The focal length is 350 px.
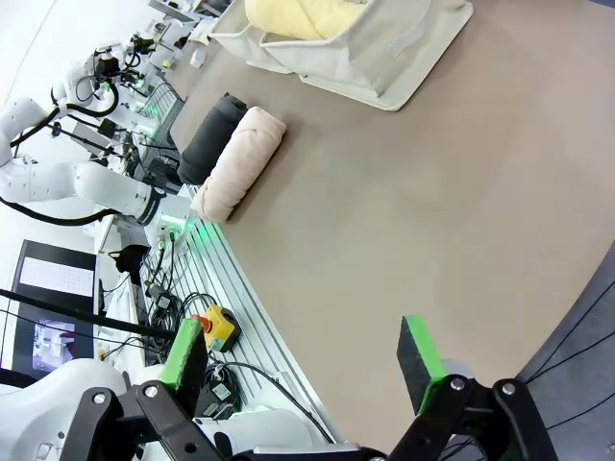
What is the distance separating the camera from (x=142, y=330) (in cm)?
77.0

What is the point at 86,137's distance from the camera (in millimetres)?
2644

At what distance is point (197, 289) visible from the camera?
2.993 feet

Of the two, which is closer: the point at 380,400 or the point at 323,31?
the point at 380,400

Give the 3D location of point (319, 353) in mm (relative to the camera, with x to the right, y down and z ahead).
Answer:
(12, 135, 396)

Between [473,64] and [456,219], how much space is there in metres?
0.207

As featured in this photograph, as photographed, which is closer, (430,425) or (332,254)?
(430,425)

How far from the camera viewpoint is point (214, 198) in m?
0.578

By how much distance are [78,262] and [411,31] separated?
139.6 cm

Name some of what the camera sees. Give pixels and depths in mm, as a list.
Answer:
- cream towel [237, 163]: 561 mm

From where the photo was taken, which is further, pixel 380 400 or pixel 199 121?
pixel 199 121

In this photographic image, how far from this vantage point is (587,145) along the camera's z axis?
0.250 metres

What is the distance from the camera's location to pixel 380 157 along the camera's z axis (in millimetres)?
429

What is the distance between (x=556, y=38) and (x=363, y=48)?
0.790ft

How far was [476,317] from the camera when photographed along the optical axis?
0.947 ft

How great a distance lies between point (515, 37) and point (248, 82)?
629 millimetres

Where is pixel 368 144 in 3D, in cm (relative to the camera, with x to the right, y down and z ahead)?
(7.8, -12.6, 44.9)

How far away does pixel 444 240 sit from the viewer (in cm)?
33.5
